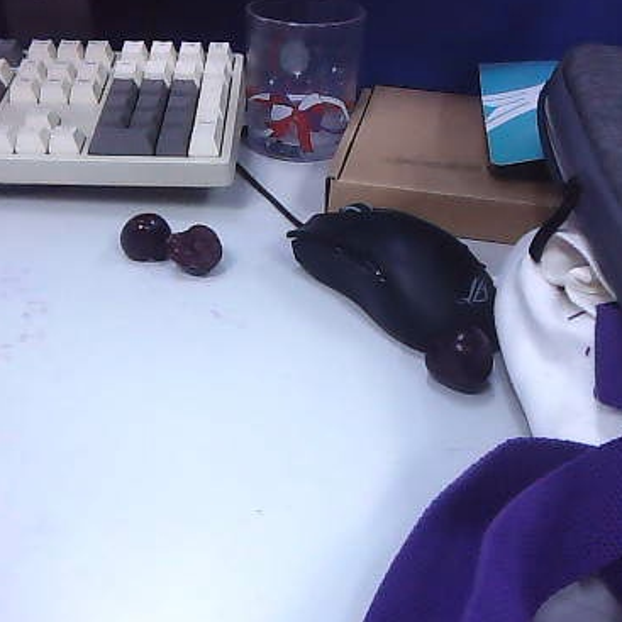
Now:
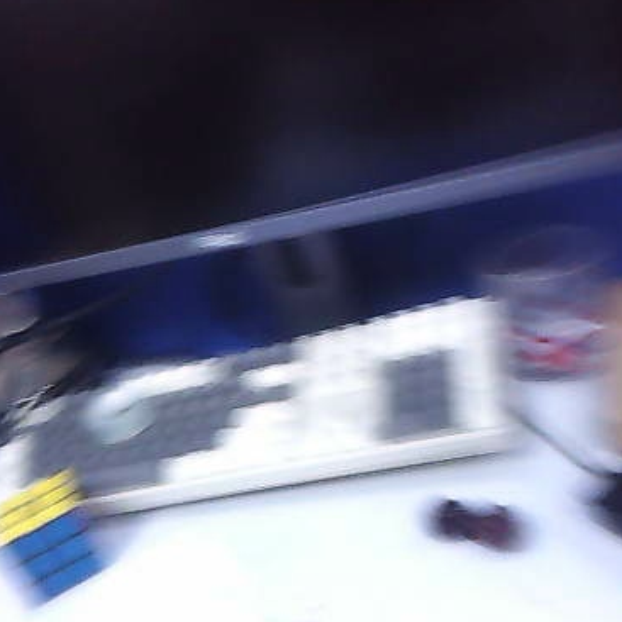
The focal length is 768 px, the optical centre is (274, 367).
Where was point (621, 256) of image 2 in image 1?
[374, 51]
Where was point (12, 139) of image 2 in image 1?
out of view
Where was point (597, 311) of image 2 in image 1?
[341, 85]
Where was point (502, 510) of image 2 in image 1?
[204, 231]
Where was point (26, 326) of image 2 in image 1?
out of view
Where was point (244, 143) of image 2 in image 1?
out of view
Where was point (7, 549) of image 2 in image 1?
out of view
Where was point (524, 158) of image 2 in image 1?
out of view
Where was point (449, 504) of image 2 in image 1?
[151, 219]
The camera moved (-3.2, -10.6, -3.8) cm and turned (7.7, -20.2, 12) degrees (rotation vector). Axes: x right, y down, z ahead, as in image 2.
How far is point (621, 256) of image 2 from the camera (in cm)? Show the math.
Match in image 1: (374, 51)
Lens distortion: small
With the camera's turn undone = (374, 51) rotated by (-7.7, 20.2, -12) degrees = (596, 98)
Disparity in y = 98 - 256 = -158 px
Pixels from centre = 98 - 367 = -269 px
Depth = (focal length * move down - pixels from centre * move ahead) / disparity = (768 * (-10.6) - (-269) * (-3.8)) / (-158) = (-8140.8 - 1022.2) / (-158) = -9163 / (-158) = 58.0 cm
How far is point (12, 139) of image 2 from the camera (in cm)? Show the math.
Match in image 1: out of view, so can't triangulate
Estimated depth ~ 55.2 cm
